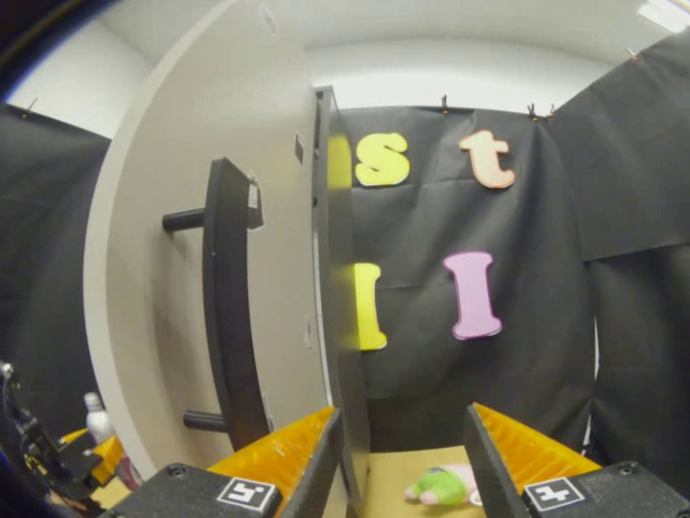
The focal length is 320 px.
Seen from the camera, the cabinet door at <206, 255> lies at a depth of 0.101 m.
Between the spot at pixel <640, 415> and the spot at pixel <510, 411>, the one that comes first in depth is the spot at pixel <640, 415>.
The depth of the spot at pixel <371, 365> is 0.900 m.
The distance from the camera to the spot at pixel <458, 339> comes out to 0.862 m.
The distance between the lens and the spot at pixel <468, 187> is 0.954 m.
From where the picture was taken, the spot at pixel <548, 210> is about 0.863 m away.
